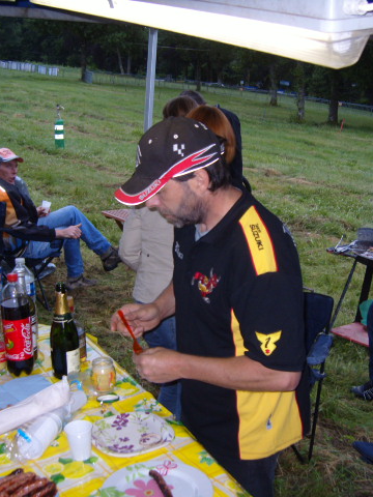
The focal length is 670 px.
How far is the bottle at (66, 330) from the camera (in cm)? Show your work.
Opposite edges: (61, 282), (66, 376)
True size ≈ 28.8 cm
Apparent size = √((66 − 61)² + (376 − 282)²) = 94 px
Depth = focal length × true size / apparent size = 670 × 28.8 / 94 = 205.3 cm
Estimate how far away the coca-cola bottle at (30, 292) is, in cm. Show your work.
Opposite edges: (15, 259), (37, 356)
True size ≈ 32.3 cm
Apparent size = √((37 − 15)² + (356 − 259)²) = 99 px
Depth = focal length × true size / apparent size = 670 × 32.3 / 99 = 218.6 cm
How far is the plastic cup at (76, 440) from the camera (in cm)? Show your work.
Opposite edges: (78, 419), (78, 461)
True size ≈ 10.0 cm
Apparent size = 461 − 419 = 42 px
Depth = focal length × true size / apparent size = 670 × 10.0 / 42 = 159.5 cm
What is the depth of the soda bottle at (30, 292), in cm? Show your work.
Opposite edges: (15, 259), (37, 356)
True size ≈ 32.4 cm
Apparent size = √((37 − 15)² + (356 − 259)²) = 99 px
Depth = focal length × true size / apparent size = 670 × 32.4 / 99 = 219.3 cm
